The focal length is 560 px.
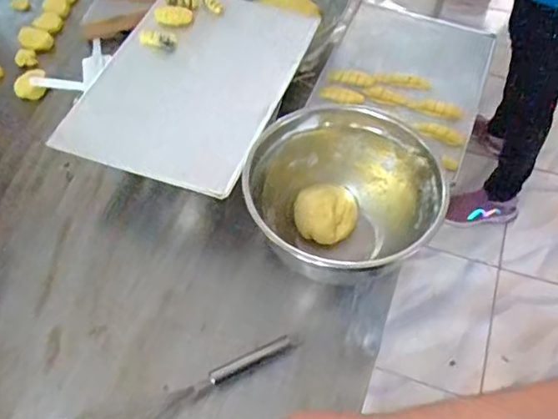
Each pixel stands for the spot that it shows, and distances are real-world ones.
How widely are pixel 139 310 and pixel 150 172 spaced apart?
172mm

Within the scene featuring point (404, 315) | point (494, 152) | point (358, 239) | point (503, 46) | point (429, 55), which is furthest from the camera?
point (503, 46)

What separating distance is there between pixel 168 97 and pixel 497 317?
1128 mm

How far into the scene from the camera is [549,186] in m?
1.711

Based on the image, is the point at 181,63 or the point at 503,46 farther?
the point at 503,46

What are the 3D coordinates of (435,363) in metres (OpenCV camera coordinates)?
(0.401, 0.394, 1.432)

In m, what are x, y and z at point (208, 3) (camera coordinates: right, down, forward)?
(-0.108, -0.312, 0.849)

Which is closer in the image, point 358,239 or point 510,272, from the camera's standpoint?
point 358,239

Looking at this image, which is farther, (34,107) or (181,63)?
(34,107)

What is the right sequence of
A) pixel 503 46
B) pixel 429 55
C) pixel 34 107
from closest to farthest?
pixel 34 107 < pixel 429 55 < pixel 503 46

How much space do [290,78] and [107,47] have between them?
0.375 metres

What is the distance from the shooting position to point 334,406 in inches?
25.67

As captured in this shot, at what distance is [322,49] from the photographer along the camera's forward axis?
0.922 m

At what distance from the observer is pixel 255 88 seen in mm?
766

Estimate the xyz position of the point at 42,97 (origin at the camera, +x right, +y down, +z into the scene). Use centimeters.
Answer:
(-36.8, -17.5, 87.1)

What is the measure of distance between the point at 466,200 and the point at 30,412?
52.16 inches

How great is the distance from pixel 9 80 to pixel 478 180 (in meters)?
1.506

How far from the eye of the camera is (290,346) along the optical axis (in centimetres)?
66.6

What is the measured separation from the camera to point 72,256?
0.746 metres

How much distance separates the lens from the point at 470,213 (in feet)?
5.385

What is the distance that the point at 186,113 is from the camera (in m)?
0.744

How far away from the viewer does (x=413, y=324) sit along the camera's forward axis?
1.472 metres

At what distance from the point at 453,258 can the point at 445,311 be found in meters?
0.171
